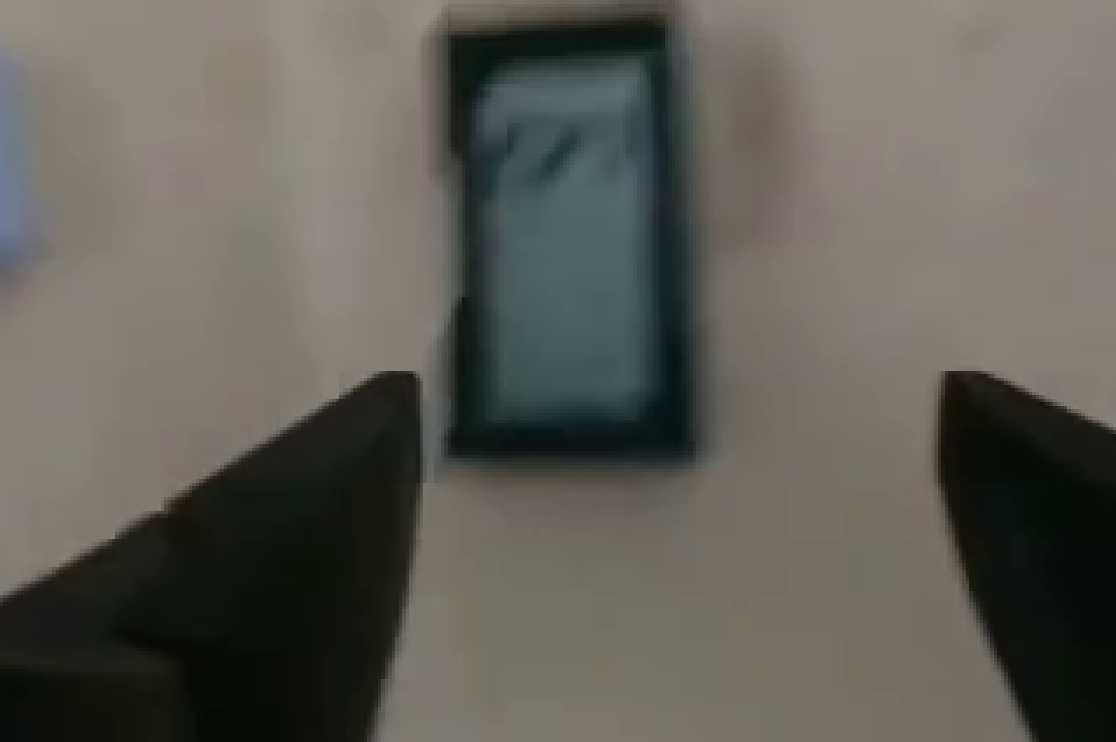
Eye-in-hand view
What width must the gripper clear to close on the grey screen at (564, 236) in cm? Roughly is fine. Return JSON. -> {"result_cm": 3}
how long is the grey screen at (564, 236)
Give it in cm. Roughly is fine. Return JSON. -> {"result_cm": 6}
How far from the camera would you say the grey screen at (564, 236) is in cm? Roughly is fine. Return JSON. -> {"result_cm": 15}
